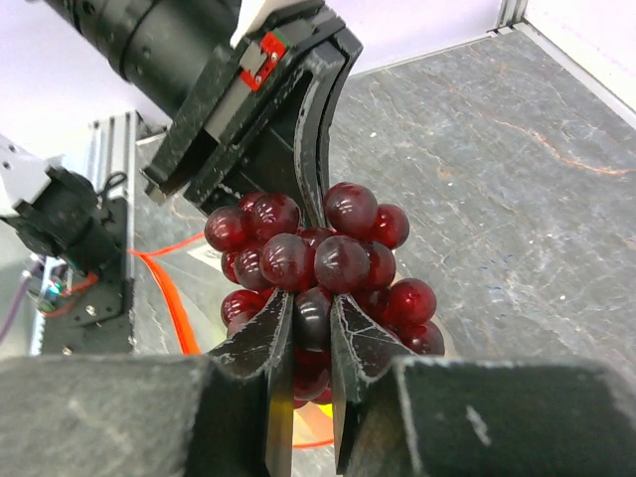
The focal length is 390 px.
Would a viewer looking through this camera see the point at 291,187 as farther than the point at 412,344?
Yes

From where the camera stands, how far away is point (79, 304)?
0.480 m

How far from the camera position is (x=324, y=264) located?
11.9 cm

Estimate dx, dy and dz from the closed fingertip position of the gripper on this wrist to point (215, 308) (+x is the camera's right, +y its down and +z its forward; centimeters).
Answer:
(-12.0, 6.5, 31.0)

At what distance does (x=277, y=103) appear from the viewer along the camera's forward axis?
14.2 centimetres

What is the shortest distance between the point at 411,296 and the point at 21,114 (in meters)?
0.771

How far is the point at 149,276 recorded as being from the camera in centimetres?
49.8

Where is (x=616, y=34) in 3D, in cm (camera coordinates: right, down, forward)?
(43.3, -29.8, 55.8)

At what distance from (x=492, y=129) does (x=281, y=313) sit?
0.548 meters

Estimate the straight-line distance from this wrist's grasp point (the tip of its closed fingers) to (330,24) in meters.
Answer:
0.102

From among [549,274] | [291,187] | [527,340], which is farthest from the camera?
[549,274]

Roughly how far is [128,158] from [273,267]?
0.609 metres

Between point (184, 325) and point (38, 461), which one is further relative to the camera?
point (184, 325)

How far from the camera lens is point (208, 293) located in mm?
472

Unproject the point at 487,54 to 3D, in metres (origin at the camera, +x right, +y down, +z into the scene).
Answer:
(0.287, -0.314, 0.650)

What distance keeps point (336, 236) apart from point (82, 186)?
1.346ft

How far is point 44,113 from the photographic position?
65.4 cm

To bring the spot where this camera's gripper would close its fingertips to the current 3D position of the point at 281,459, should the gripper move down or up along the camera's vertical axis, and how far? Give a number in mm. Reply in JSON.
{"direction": "down", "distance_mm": 30}

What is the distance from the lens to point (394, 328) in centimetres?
13.8

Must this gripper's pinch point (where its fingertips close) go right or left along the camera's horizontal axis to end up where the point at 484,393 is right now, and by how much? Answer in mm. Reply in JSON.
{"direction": "right", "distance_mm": 16}

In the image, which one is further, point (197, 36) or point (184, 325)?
point (184, 325)

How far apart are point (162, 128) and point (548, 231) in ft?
2.037

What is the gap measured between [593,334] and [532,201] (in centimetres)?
17.1

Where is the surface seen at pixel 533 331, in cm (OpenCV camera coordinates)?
(22.1, 9.4, 39.4)

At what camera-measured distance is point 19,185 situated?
0.374m

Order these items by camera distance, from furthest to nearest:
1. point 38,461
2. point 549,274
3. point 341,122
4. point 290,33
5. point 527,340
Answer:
1. point 341,122
2. point 549,274
3. point 527,340
4. point 290,33
5. point 38,461

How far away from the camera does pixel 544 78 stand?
59.8cm
